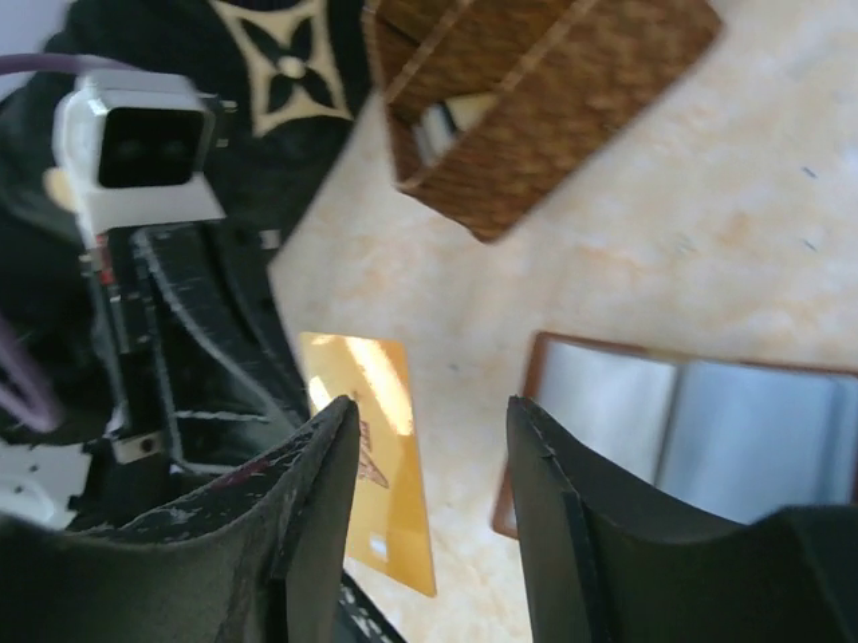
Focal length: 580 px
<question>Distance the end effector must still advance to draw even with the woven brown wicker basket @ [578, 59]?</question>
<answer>0.216 metres</answer>
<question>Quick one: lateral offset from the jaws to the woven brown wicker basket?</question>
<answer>0.070 metres to the right</answer>
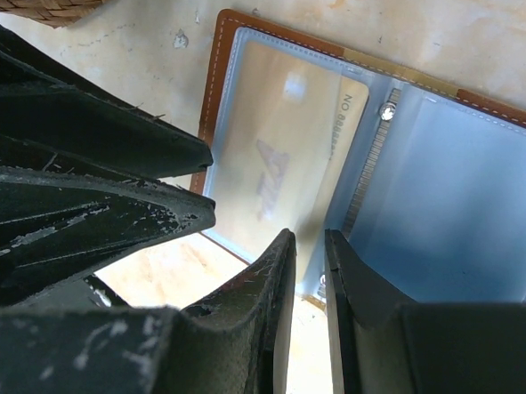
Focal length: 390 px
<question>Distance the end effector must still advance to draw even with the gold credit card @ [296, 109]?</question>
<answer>0.031 metres</answer>
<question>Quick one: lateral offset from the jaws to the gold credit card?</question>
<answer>0.005 metres to the left</answer>
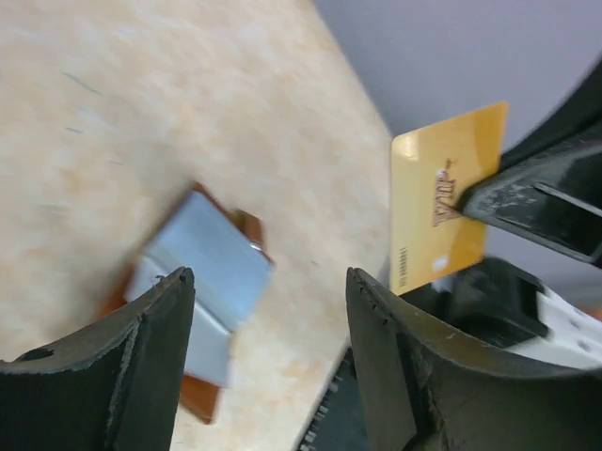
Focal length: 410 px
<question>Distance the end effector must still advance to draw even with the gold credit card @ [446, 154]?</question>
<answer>0.042 metres</answer>
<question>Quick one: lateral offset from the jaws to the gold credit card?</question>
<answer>0.069 metres to the right</answer>
